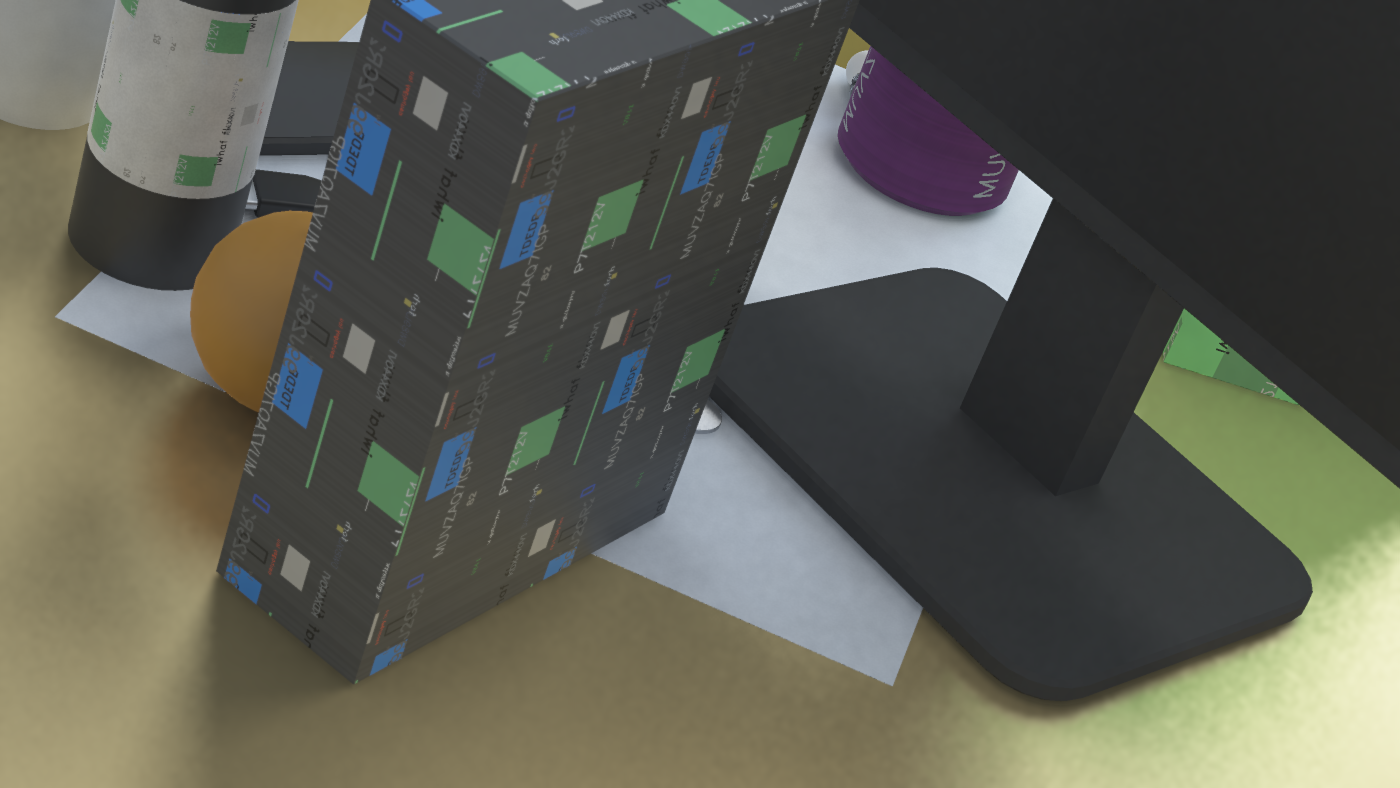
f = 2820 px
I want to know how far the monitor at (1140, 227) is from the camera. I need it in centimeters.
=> 98.9
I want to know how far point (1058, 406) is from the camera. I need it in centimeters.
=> 104.5
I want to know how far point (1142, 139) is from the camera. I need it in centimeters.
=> 98.1
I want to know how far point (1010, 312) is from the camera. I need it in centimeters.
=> 105.5
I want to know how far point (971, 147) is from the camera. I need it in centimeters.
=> 119.8
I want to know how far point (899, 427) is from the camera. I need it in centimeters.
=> 106.0
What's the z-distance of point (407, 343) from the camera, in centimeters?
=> 80.8
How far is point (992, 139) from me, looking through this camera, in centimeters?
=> 103.4
